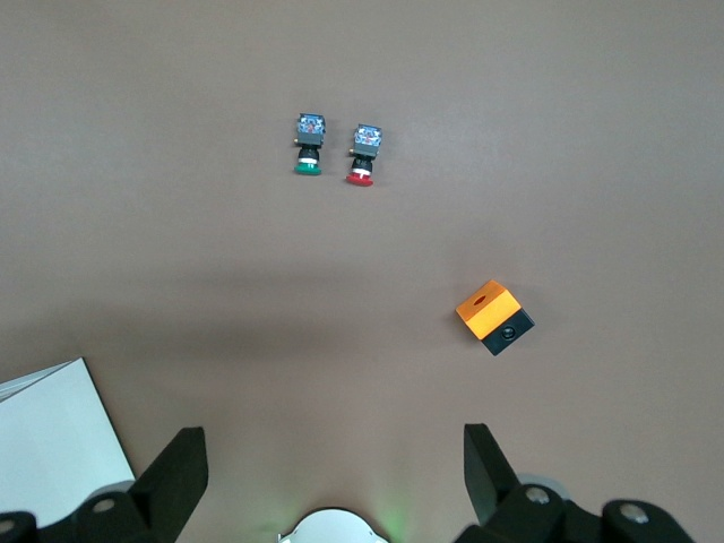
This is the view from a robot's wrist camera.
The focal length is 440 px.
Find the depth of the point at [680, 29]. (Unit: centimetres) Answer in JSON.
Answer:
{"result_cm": 59.1}
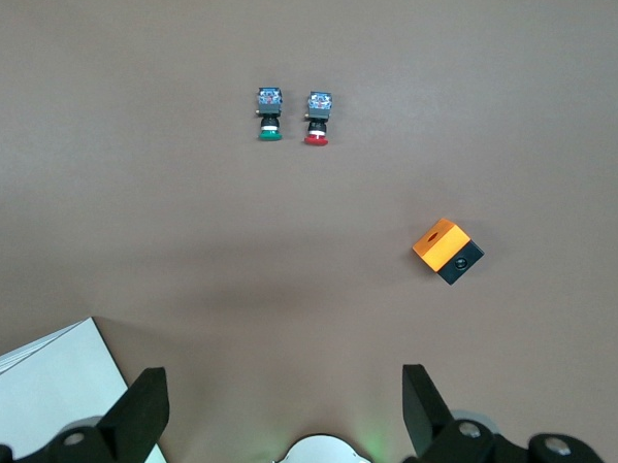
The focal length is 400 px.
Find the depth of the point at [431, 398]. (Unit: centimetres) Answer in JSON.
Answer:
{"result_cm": 12.2}
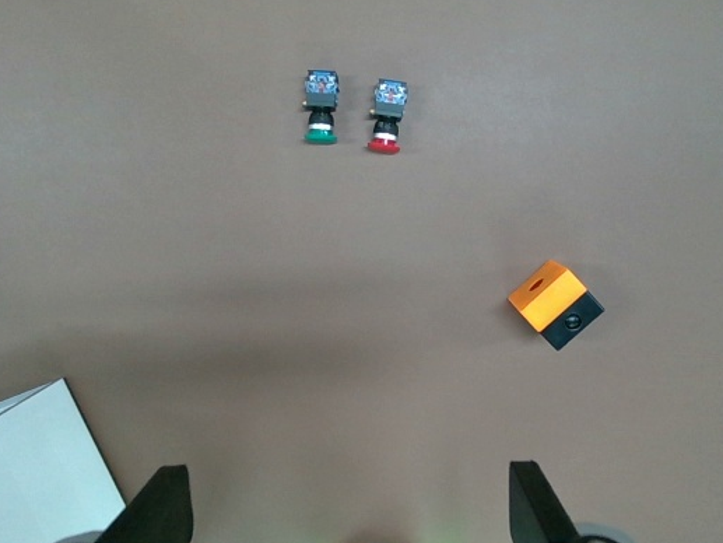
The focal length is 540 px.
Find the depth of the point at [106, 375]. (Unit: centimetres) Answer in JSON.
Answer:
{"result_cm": 72.8}
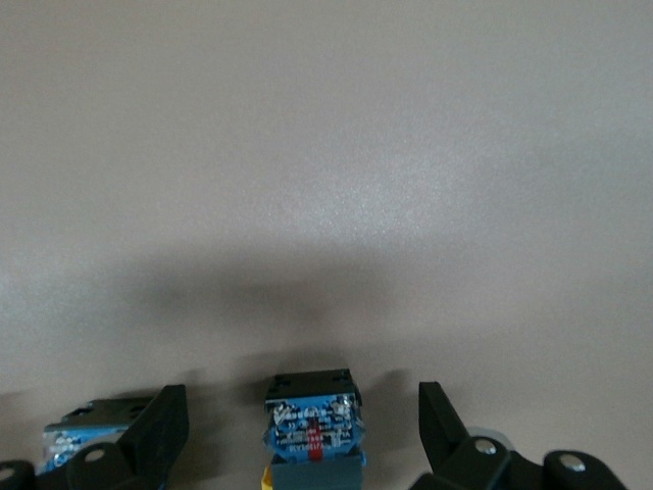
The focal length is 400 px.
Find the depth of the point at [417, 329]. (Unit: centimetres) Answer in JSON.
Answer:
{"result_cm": 16.8}
